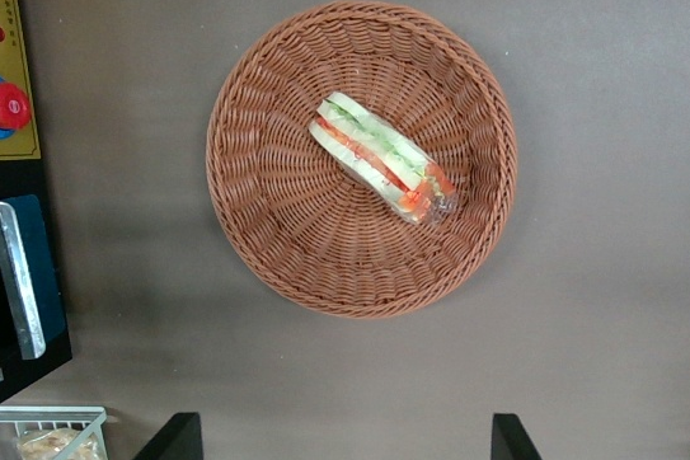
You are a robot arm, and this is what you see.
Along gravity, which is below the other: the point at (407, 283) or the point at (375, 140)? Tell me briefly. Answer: The point at (407, 283) is lower.
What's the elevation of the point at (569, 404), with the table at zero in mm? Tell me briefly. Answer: It's 0 mm up.
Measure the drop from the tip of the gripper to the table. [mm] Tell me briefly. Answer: The drop is 377 mm.
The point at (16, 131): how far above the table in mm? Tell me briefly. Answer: It's 49 mm up.
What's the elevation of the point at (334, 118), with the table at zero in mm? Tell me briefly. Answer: Its height is 50 mm.
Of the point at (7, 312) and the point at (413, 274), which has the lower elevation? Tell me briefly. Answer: The point at (413, 274) is lower.
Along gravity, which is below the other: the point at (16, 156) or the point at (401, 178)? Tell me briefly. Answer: The point at (16, 156) is lower.
